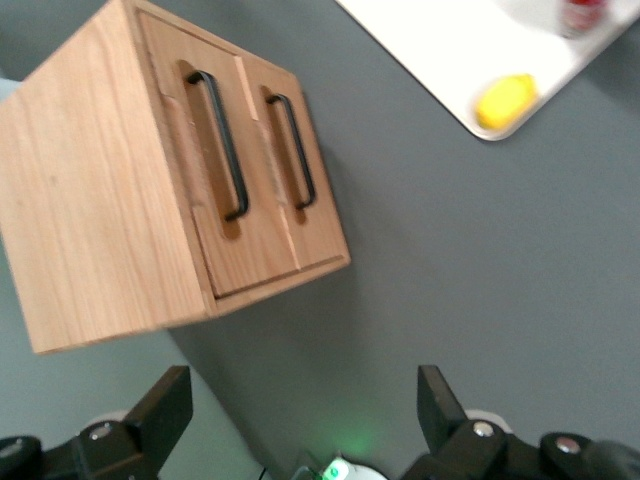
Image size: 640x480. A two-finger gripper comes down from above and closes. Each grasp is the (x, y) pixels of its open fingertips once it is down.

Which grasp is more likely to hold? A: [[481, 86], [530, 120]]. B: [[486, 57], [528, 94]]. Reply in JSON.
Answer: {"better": "A", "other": "finger_hits_object"}

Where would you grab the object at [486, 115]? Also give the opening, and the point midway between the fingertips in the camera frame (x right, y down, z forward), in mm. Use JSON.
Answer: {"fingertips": [[475, 124], [542, 90]], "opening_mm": 90, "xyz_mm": [248, -180, 519]}

